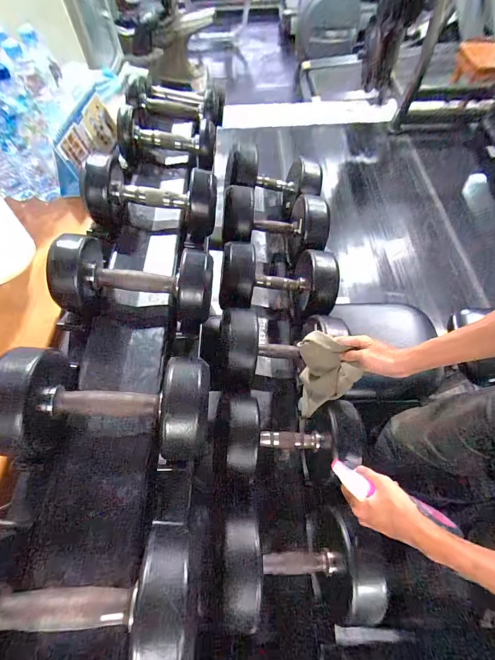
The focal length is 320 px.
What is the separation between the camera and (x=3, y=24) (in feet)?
5.939

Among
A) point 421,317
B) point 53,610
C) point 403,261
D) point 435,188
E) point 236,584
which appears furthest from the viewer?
point 435,188

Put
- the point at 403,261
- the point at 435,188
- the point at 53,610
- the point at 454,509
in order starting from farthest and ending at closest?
the point at 435,188 > the point at 403,261 > the point at 454,509 > the point at 53,610

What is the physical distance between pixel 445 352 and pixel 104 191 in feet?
2.124

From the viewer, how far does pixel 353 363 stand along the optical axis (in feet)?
1.857

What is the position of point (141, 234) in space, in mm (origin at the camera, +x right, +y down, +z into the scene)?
(-212, -190, 659)

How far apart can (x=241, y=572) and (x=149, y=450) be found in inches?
9.68

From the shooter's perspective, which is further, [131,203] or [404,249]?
[404,249]

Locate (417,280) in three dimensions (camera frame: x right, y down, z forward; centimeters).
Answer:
(105.4, -30.0, 198.4)

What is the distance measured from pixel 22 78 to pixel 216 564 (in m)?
1.079

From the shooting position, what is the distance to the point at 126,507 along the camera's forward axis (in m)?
0.394

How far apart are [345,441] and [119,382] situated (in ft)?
1.362

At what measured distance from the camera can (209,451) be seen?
1.706ft

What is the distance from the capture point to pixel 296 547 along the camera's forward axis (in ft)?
1.894

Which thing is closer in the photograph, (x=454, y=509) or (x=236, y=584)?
(x=236, y=584)

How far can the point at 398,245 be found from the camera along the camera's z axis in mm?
1945

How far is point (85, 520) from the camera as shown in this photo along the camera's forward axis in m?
0.378

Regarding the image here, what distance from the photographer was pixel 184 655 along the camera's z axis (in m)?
0.257

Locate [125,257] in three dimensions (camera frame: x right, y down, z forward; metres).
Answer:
(-0.221, -0.130, 0.593)

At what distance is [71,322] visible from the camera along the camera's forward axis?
506 millimetres

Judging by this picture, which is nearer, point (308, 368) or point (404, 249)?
point (308, 368)

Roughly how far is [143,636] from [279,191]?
1.158 meters

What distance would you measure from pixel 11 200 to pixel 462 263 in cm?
234.3
